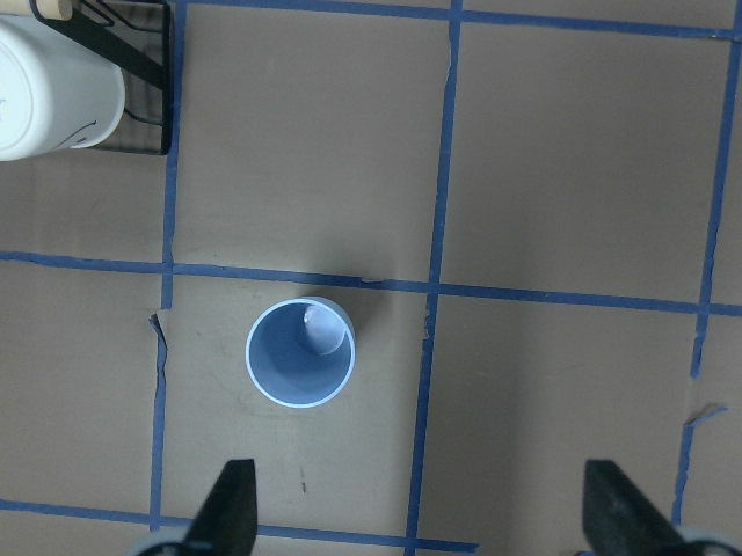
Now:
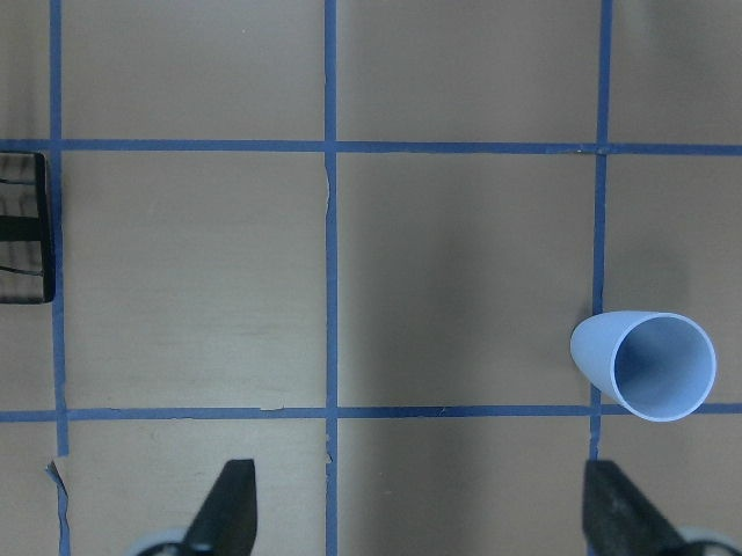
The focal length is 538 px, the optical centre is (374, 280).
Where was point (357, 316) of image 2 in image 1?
[467, 192]
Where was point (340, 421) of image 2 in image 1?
[441, 297]
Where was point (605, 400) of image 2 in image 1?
[715, 298]
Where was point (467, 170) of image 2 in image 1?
[595, 49]
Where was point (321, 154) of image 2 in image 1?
[445, 23]
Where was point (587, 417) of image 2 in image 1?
[694, 315]
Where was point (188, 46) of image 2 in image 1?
out of view
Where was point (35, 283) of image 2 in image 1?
[153, 134]
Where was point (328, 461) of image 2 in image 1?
[425, 336]
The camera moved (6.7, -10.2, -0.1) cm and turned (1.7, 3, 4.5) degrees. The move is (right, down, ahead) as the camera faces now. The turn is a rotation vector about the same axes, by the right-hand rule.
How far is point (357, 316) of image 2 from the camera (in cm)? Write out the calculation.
Match in image 1: (467, 192)
Lens distortion: small
Without the rotation = (467, 192) rotated by (-1.7, -3, -4.5) degrees = (431, 203)
Disparity in y = 203 - 316 = -113 px
Pixels from centre = 203 - 280 = -77 px
Depth = (focal length * move down - pixels from centre * move ahead) / disparity = (538 * (-10.2) - (-77) * (-0.1)) / (-113) = (-5487.6 - 7.7) / (-113) = -5495.3 / (-113) = 48.6 cm
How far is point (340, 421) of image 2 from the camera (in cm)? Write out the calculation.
Match in image 1: (441, 297)
Lens distortion: small
Without the rotation = (441, 297) rotated by (-1.7, -3, -4.5) degrees = (414, 309)
Disparity in y = 309 - 421 = -112 px
Pixels from centre = 309 - 280 = 29 px
Depth = (focal length * move down - pixels from centre * move ahead) / disparity = (538 * (-10.2) - 29 * (-0.1)) / (-112) = (-5487.6 - (-2.9)) / (-112) = -5484.7 / (-112) = 49.0 cm
